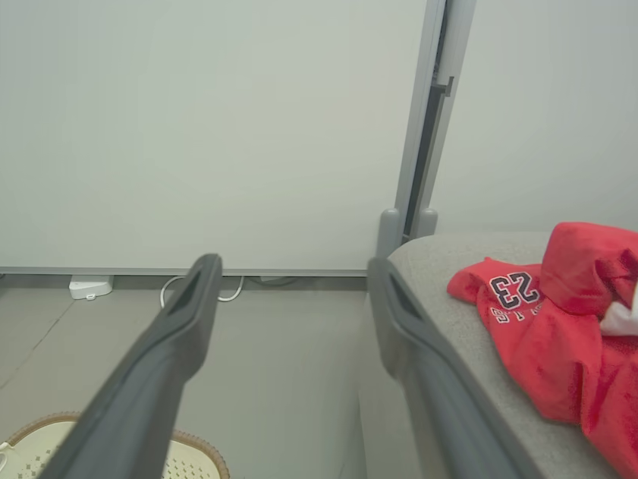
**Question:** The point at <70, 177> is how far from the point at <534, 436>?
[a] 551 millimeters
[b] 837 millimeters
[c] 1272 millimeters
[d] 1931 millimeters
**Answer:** b

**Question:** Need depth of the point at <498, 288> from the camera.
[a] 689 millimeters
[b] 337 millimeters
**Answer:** b

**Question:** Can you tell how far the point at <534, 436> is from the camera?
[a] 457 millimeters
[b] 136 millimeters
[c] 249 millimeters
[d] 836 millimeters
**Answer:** c

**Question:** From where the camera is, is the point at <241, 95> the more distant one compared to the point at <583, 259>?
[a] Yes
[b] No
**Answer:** a

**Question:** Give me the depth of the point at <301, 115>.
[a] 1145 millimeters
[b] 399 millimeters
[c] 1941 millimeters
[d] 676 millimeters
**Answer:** d

